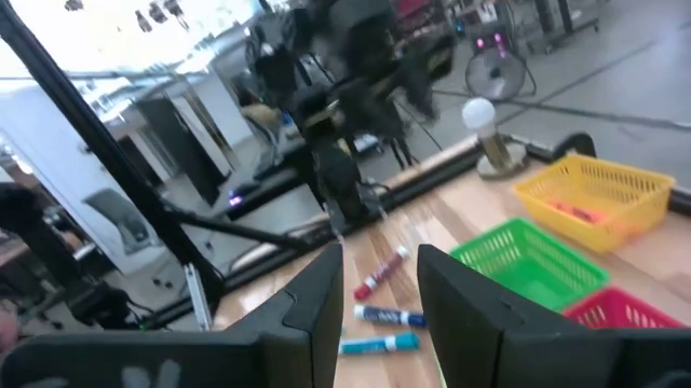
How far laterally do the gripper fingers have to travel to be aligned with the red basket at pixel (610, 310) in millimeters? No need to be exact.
My estimate is 232 mm right.
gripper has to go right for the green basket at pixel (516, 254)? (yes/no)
yes
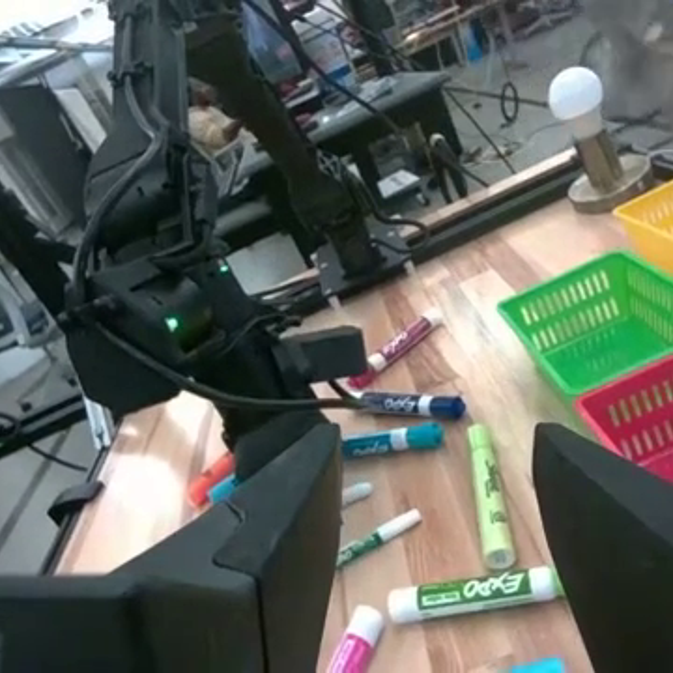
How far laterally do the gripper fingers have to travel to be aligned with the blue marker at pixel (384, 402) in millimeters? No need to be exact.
My estimate is 7 mm left.
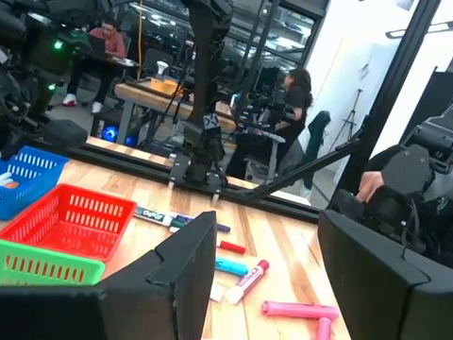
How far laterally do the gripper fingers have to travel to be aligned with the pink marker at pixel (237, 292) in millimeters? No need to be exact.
My estimate is 18 mm left.
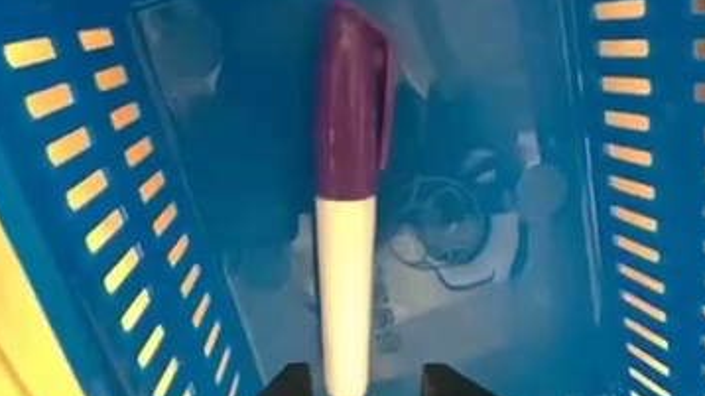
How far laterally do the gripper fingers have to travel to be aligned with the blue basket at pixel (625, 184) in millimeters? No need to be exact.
My estimate is 56 mm right.
